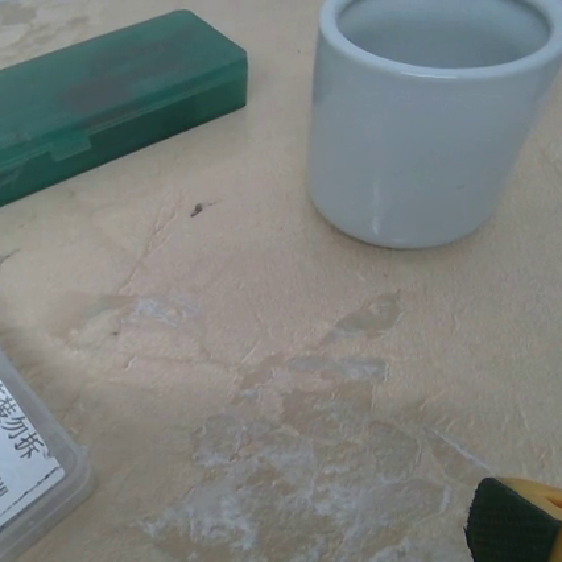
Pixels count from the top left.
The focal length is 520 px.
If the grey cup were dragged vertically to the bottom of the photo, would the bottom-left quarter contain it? no
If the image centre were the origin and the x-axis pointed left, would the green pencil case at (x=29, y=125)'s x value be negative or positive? positive
